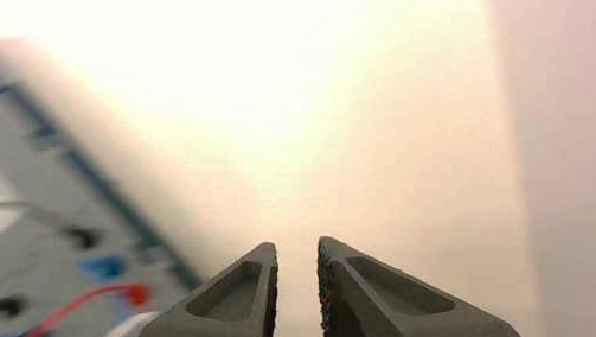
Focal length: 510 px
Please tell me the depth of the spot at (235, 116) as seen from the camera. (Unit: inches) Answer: 16.3 in
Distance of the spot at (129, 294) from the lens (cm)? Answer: 29.0 cm
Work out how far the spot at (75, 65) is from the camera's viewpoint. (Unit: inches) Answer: 16.3 in
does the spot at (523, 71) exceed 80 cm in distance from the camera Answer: no
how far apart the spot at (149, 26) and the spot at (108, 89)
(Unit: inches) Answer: 2.6 in
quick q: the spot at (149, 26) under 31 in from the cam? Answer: yes
